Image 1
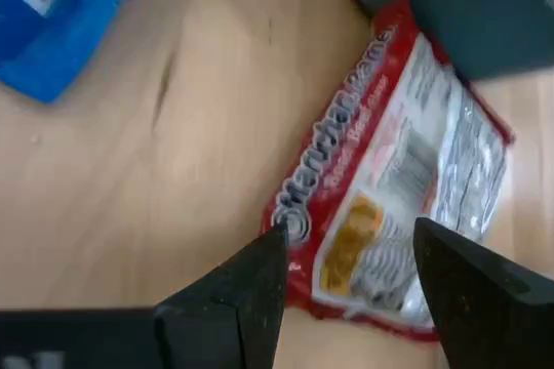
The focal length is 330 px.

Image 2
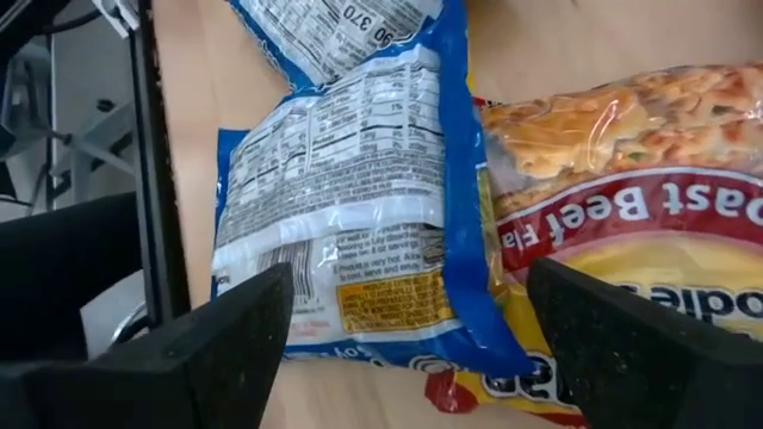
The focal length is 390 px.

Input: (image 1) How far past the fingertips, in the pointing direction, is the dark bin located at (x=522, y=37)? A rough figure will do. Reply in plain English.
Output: It's 3 in.
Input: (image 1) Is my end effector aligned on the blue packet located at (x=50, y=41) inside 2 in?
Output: Nope.
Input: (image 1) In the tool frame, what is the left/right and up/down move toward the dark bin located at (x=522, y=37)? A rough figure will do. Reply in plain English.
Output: You'd go 3 in to the right and 3 in up.
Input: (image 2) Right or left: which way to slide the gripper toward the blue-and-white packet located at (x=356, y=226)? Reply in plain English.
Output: Confirmed: left.
